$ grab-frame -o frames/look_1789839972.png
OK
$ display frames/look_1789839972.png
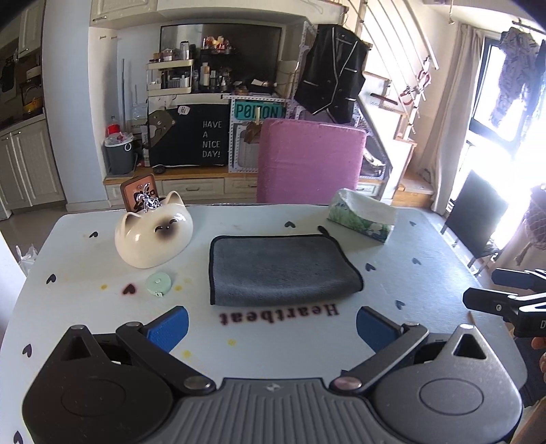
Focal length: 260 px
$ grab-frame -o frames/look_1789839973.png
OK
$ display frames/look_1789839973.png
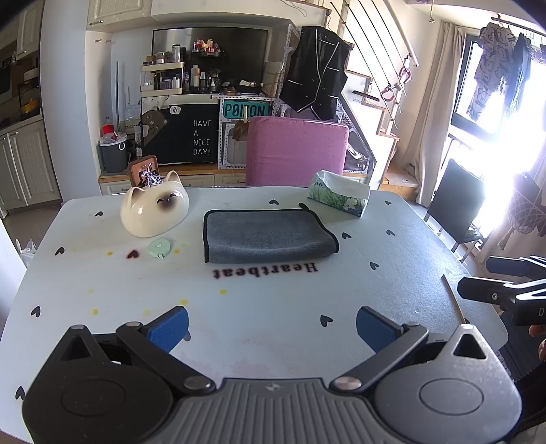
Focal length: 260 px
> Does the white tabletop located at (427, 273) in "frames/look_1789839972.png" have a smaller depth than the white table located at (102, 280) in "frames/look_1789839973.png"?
No.
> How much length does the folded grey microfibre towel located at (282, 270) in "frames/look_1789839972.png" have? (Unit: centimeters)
30.0
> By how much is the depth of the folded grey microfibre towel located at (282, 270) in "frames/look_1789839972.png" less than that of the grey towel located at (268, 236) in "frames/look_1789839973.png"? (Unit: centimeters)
7.8
